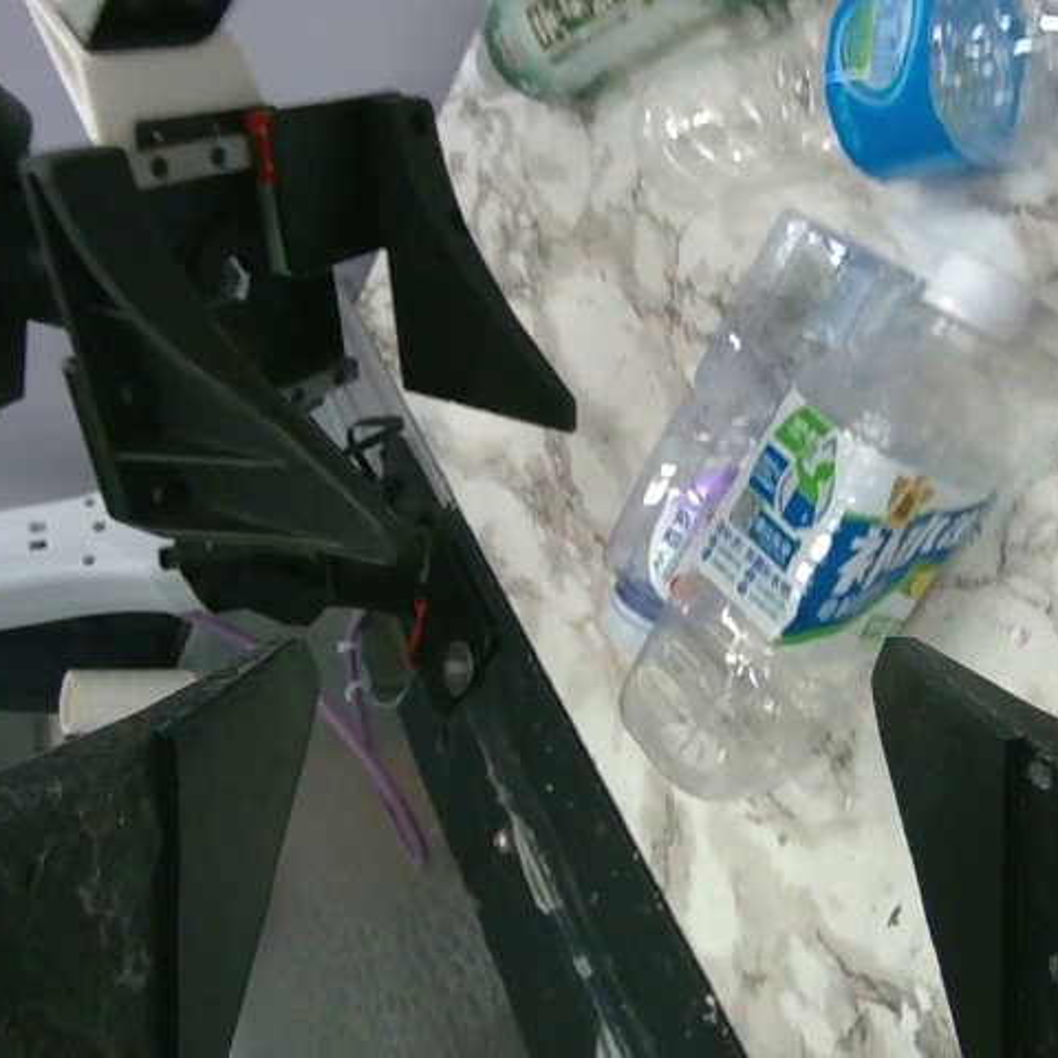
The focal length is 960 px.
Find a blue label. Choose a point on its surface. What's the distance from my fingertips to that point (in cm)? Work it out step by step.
Where the fingertips would meet: pixel (589, 653), depth ≈ 14.9 cm
Blue label: pixel (876, 111), depth ≈ 30.7 cm
Forward = object depth - fingertip depth = 30.7 - 14.9 = 15.8 cm
Right of the fingertips ≈ 8.5 cm
Down from the fingertips ≈ -15.5 cm
Total distance = √(forward² + right² + down²) = √(15.8² + 8.5² + (-15.5)²) = 23.7 cm
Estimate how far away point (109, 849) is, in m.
0.090
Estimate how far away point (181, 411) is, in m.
0.251
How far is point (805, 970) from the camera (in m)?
0.352
